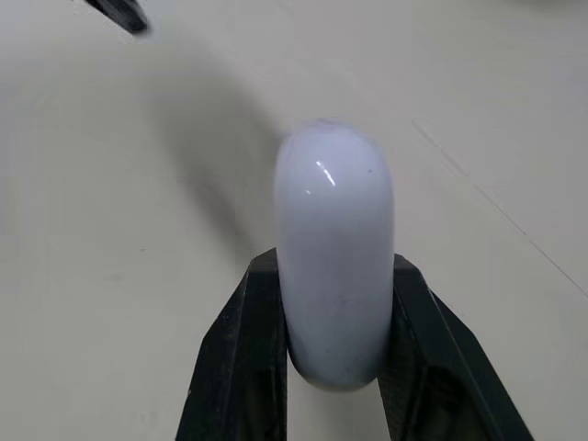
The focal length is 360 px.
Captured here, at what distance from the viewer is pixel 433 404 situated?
0.193 feet

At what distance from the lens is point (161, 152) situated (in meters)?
0.24

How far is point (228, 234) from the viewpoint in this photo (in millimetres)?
210

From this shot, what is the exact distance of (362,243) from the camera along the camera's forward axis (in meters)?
0.06

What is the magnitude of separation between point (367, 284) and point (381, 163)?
22 millimetres

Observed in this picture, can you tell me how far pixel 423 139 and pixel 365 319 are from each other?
227 millimetres

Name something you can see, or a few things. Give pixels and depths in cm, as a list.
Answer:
- case (334, 248): 5.9 cm

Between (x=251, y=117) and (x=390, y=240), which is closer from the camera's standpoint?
(x=390, y=240)

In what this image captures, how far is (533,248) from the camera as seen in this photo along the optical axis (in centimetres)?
21.9

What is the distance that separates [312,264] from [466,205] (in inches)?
7.91

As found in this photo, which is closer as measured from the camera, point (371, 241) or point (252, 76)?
point (371, 241)

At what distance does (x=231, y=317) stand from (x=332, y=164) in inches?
1.27

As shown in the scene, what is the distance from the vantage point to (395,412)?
2.68 inches

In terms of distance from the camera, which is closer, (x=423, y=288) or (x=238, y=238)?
(x=423, y=288)

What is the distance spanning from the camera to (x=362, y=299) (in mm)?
62

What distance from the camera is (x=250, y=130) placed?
0.853 ft

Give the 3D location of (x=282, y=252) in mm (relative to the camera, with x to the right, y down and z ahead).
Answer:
(-2, 5, 65)

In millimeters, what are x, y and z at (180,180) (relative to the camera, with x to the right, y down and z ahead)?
(-74, -27, 229)
